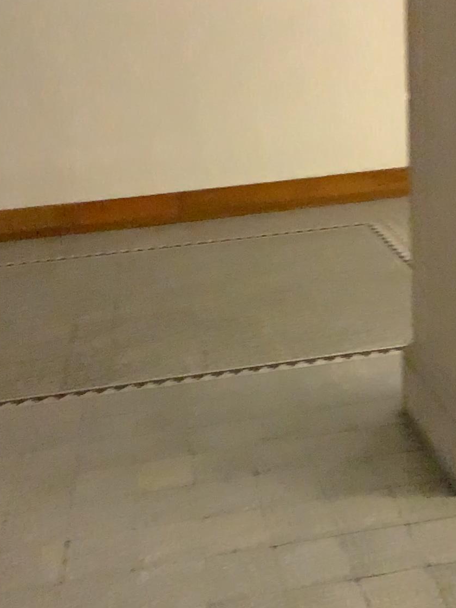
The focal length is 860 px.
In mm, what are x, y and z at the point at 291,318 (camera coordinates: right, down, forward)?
(310, 70, 4192)

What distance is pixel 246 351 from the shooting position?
3.87m

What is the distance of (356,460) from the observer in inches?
114

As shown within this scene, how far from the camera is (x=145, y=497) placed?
2820mm

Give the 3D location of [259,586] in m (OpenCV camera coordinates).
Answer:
(0.08, 0.77, 2.33)

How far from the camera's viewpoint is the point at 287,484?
280 cm

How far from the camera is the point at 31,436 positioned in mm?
3308

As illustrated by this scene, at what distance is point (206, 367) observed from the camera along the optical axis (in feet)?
12.3

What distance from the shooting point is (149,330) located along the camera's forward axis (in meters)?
4.23

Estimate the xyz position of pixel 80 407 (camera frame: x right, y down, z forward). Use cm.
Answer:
(-59, 42, 350)

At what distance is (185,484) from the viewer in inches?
113

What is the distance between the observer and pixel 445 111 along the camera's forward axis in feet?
7.82
